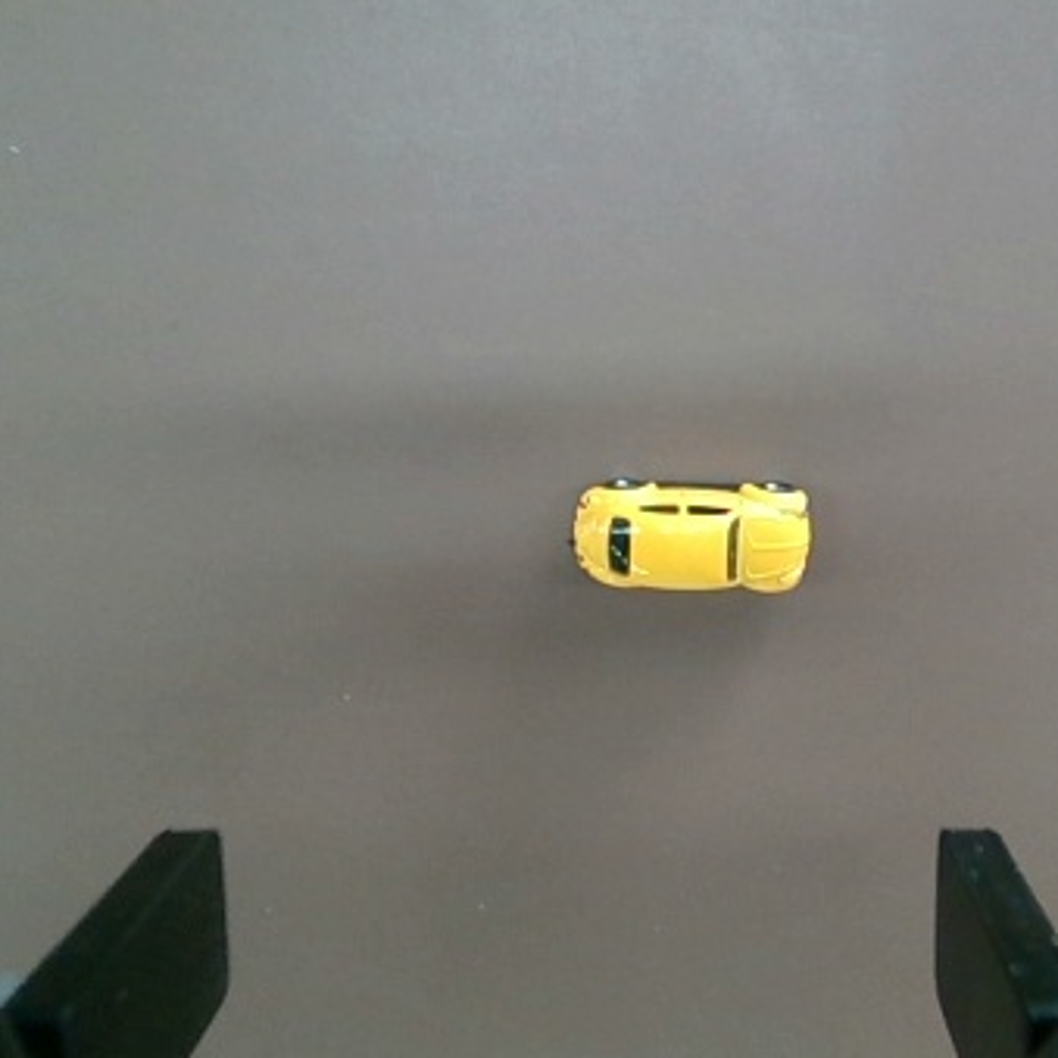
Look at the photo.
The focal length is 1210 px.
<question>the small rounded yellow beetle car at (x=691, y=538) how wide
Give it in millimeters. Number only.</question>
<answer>47</answer>
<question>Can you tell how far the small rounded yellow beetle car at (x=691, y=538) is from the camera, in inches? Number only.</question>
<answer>20.7</answer>
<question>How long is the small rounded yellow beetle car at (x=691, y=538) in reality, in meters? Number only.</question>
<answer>0.105</answer>
